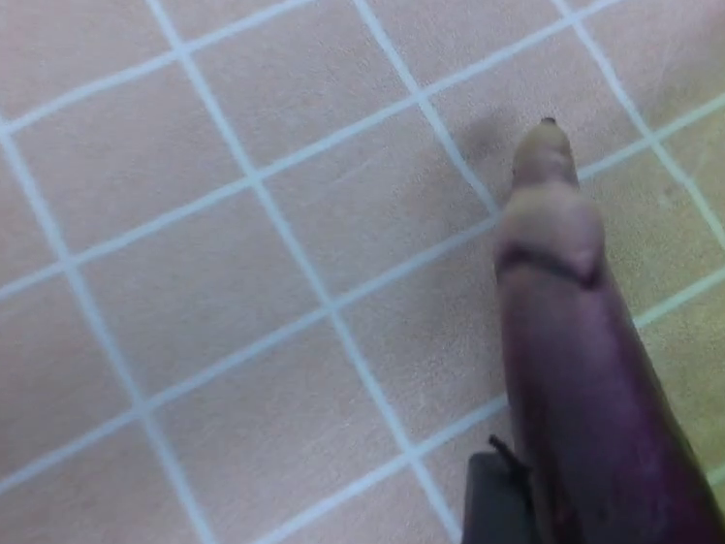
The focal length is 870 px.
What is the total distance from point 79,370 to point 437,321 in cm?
8.6

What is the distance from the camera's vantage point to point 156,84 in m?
0.232

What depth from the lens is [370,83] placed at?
23.6 cm

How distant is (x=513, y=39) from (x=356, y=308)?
89mm

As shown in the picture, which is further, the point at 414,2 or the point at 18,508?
the point at 414,2

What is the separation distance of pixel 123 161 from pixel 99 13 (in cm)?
4.4

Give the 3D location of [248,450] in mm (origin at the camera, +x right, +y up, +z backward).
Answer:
(-27, -42, -203)

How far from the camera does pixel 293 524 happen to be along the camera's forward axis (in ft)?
0.649

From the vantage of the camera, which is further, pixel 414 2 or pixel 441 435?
pixel 414 2

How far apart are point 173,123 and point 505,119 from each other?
8.7 centimetres

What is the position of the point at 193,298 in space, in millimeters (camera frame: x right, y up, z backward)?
(-41, -6, -215)

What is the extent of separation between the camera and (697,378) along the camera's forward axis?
205mm

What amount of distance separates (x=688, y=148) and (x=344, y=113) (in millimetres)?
90

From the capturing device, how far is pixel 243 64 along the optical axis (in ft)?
0.772

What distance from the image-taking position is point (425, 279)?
21.9 cm

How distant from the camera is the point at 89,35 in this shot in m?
0.235

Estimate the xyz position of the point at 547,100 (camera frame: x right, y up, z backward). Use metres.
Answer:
(0.049, 0.046, -0.235)

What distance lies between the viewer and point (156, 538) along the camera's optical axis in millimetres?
195

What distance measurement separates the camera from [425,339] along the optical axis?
0.214m

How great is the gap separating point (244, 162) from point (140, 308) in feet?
0.152
